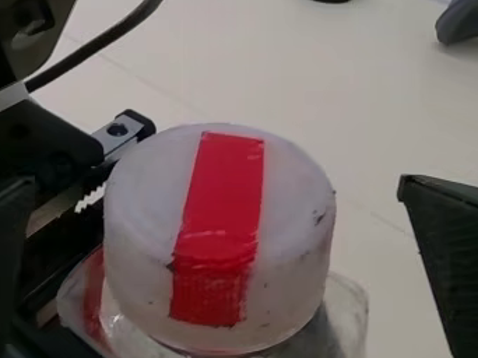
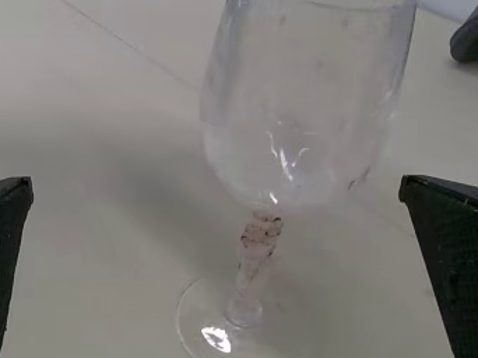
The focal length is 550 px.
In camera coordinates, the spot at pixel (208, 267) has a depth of 11.9 inches.
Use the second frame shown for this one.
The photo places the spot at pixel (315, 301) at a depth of 11.7 inches.
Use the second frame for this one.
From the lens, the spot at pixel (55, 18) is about 21.1 inches away.
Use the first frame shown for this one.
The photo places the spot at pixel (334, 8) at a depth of 24.2 inches.
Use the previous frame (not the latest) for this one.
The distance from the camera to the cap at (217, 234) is 3.6 inches.
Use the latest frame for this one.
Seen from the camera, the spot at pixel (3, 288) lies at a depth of 3.4 inches.
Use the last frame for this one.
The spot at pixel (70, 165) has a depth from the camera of 13.8 inches.
